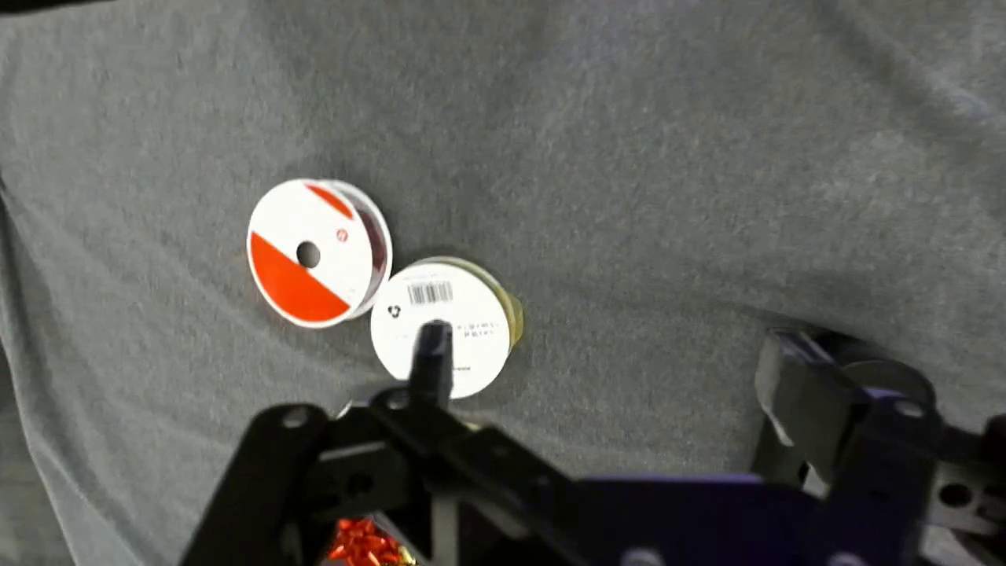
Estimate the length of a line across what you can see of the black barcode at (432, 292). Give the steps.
Real size ≈ 3.0 cm
Edges: (409, 295), (452, 290)
Apparent size = sqrt((452 - 409)^2 + (295 - 290)^2) = 43 px
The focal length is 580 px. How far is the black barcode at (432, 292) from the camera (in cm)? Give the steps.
Distance from the camera = focal length * real size / apparent size = 580 * 3.0 / 43 = 40.5 cm
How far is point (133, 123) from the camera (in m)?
0.42
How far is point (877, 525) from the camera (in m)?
0.07
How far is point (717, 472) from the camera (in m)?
0.42
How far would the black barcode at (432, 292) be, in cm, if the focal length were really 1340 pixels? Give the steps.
Distance from the camera = focal length * real size / apparent size = 1340 * 3.0 / 43 = 93.5 cm
